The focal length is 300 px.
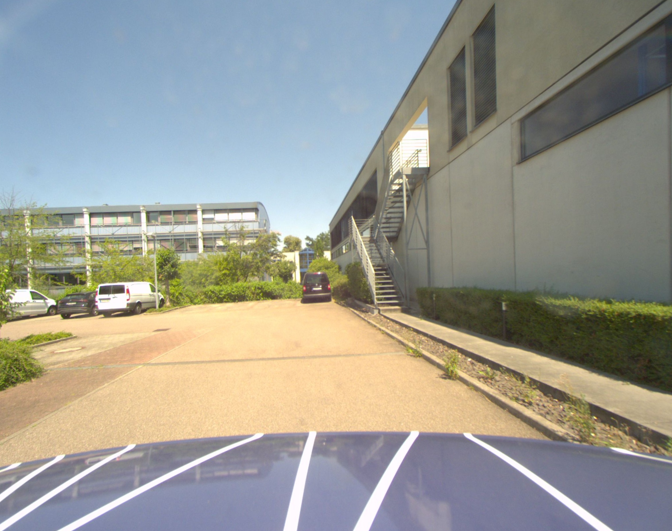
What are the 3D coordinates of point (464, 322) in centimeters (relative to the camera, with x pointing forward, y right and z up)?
(702, 286, -130)

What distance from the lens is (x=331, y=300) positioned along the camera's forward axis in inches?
719

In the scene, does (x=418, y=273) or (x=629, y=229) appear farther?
(x=418, y=273)

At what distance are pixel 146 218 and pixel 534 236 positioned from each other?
35.5 metres

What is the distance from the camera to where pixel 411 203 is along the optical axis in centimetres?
1151

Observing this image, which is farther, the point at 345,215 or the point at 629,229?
the point at 345,215

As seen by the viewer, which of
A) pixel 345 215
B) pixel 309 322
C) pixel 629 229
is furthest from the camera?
pixel 345 215

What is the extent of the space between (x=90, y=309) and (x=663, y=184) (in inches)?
874

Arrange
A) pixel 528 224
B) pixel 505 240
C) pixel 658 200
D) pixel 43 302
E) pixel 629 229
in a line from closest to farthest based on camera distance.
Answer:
pixel 658 200 → pixel 629 229 → pixel 528 224 → pixel 505 240 → pixel 43 302

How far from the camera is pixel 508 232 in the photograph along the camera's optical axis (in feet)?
24.4

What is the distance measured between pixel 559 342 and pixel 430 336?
273 centimetres

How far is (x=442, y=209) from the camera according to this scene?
10668 mm

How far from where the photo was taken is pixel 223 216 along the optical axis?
3271cm

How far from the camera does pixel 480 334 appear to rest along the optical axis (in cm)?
649

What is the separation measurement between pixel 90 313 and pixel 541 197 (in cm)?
2104

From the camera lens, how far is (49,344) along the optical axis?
28.5 ft

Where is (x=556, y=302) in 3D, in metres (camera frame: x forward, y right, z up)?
(5.81, 3.97, -0.69)

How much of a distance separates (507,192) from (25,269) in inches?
1522

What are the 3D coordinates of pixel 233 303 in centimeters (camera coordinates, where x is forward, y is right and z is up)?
(2135, -756, -278)

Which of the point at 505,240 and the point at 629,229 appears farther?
the point at 505,240

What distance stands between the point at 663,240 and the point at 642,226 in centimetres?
34

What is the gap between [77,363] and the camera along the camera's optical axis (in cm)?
638

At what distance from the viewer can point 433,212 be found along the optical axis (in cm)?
1134
